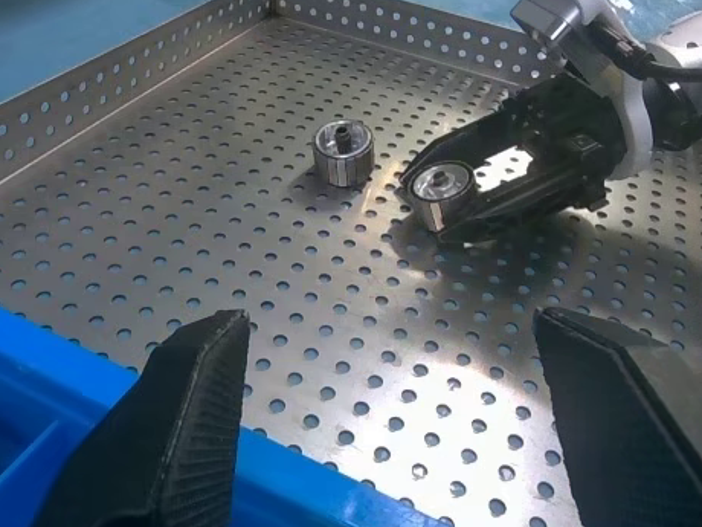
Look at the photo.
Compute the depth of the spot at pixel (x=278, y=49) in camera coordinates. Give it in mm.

470 millimetres

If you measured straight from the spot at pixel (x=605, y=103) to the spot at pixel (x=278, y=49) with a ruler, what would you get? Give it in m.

0.268 metres

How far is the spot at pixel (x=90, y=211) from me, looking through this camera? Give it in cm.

30.3 centimetres

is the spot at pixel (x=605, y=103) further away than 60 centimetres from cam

no

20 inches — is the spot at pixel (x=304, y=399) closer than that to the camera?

yes

